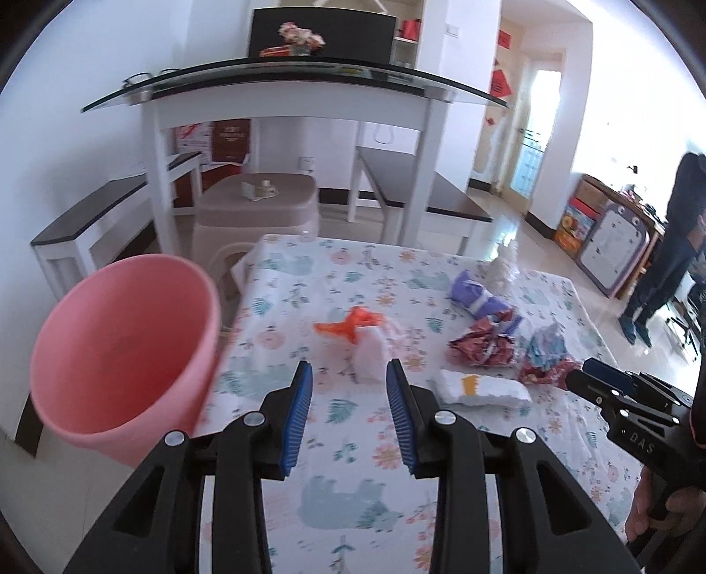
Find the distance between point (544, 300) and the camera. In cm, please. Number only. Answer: 34.6
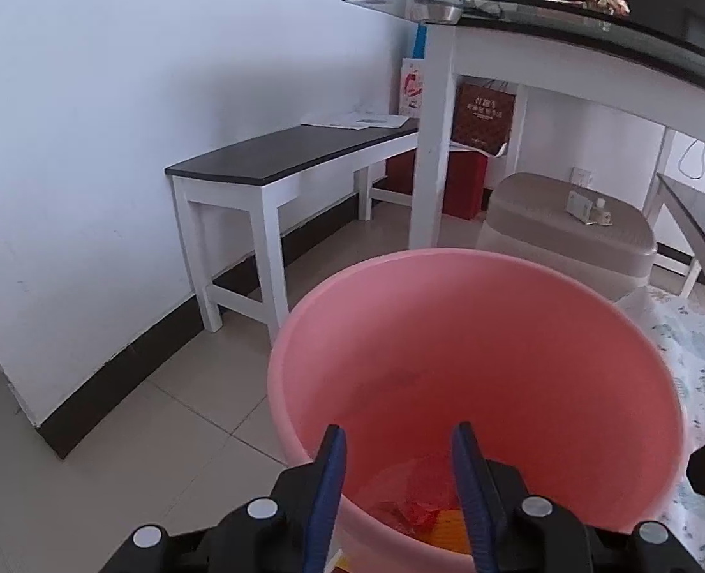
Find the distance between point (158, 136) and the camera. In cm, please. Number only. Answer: 75.5
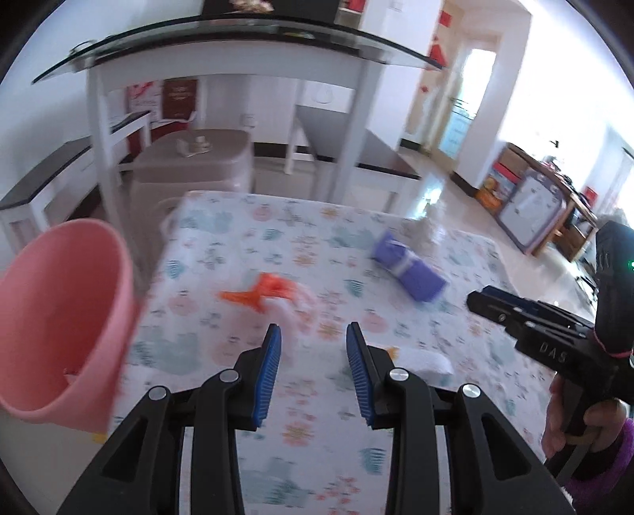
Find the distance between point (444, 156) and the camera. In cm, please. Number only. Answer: 255.6
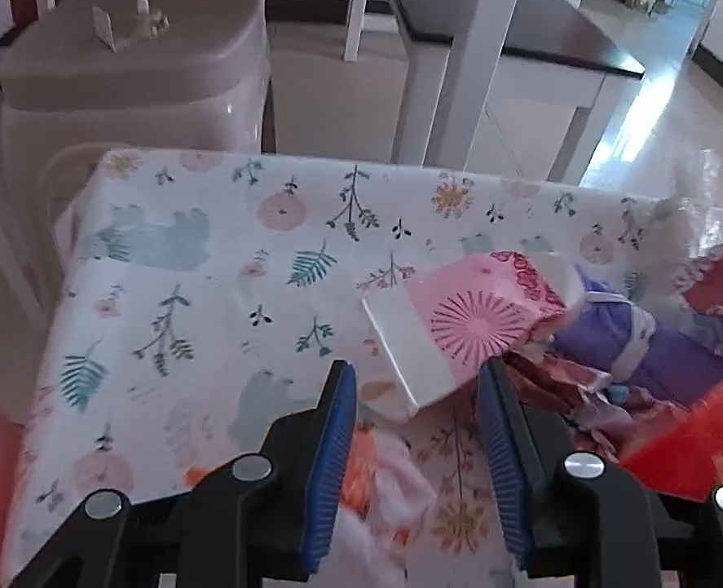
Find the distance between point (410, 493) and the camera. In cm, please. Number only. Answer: 14.1
